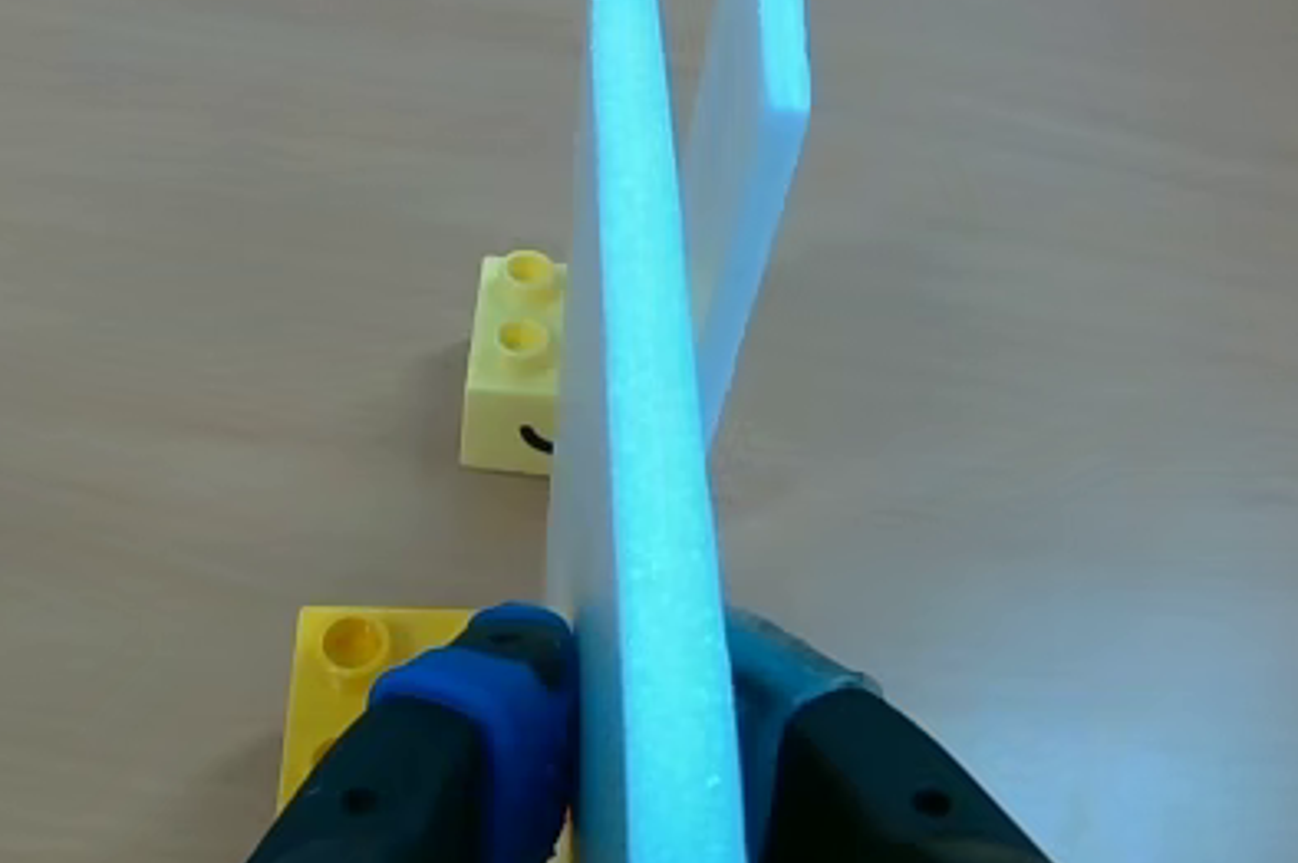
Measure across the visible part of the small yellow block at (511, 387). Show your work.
Physical size ≈ 3.7 cm
Edge pixels: (503, 472), (524, 253)
Size in pixels = √((524 − 503)² + (472 − 253)²) = 220 px
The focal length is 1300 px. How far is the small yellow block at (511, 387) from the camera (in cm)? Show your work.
Distance = focal length × physical size ÷ size in pixels = 1300 × 3.7 ÷ 220 = 21.9 cm
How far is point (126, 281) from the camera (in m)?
0.23
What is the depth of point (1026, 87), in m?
0.29
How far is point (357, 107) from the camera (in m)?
0.27
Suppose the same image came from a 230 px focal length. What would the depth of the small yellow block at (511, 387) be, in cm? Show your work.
Distance = focal length × physical size ÷ size in pixels = 230 × 3.7 ÷ 220 = 3.9 cm
